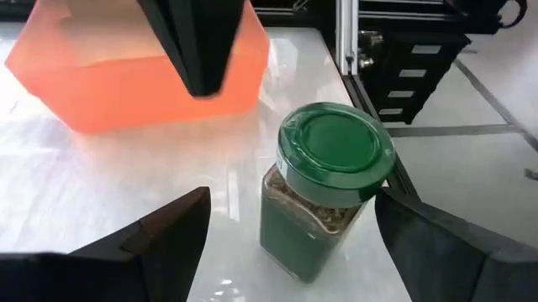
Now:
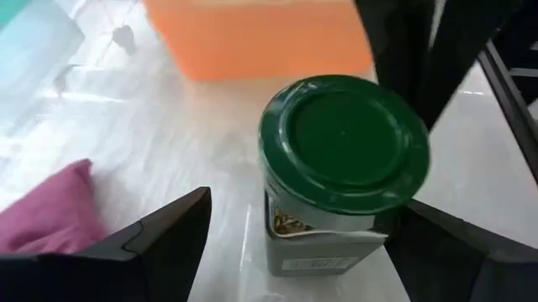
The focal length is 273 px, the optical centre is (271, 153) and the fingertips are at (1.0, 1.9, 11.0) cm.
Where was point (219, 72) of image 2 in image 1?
[110, 123]
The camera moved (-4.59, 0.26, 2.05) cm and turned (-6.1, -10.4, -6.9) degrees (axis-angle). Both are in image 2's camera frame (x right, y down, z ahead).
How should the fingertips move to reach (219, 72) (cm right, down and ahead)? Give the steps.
In image 1: (110, 123)
Lens distortion: small
Corrected for the turn = (110, 123) rotated by (6.1, 10.4, 6.9) degrees = (174, 82)
Shift in x = 174 - 219 = -45 px
Pixels from centre = 174 - 271 = -97 px
Depth = (focal length * move right - pixels from centre * move ahead) / shift = (273 * (-4.59) - (-97) * 2.05) / (-45) = (-1253.07 - (-198.85)) / (-45) = -1054.22 / (-45) = 23.4 cm
Right of the camera = (x - centre x) * depth / focal length = (219 - 271) * 23.4 / 273 = -4.5 cm
Down from the camera = (y - centre y) * depth / focal length = (72 - 153) * 23.4 / 273 = -6.9 cm
Offset = (right, down, depth) - fingertips = (-4.5, -6.9, 23.4) - (1.0, 1.9, 11.0) = (-5.5, -8.8, 12.4) cm
Would the fingertips close on that exact spot? no
